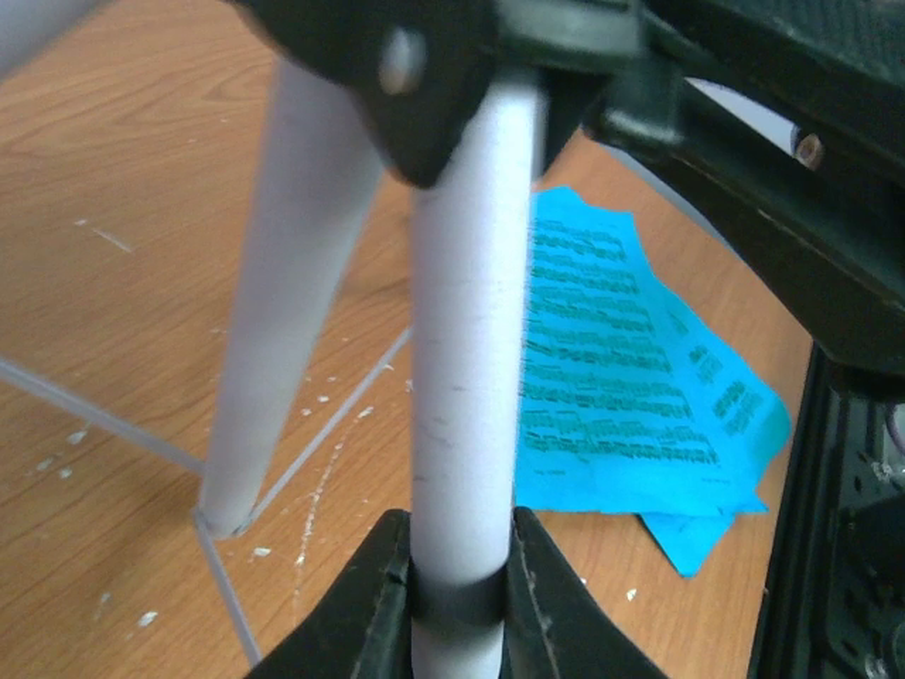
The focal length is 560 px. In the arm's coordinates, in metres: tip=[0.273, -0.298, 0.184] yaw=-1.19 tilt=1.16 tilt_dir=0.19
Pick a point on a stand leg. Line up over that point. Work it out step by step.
Stand leg: pixel (470, 229)
Spot straight below the gripper: (455, 543)
Gap right in the picture ≈ -0.021 m (as if seen from straight overhead; perspective puts the point's pixel right of the landing spot)
Gap up in the picture ≈ 0.014 m
Picture right, in the arm's axes = (cos(yaw), sin(yaw)) = (cos(-1.19), sin(-1.19)) = (0.372, -0.928)
Picture up, in the arm's axes = (-sin(yaw), cos(yaw)) = (0.928, 0.372)
Move = gap right × picture right + gap up × picture up = -0.021 × (0.372, -0.928) + 0.014 × (0.928, 0.372) = (0.005, 0.025) m
New position = tip + move = (0.273, -0.298) + (0.005, 0.025) = (0.278, -0.273) m
Length of the move = √(0.005² + 0.025²) = 0.025 m
Lined up to begin with (within 0.02 m)? 0.025 ≥ 0.02, so no
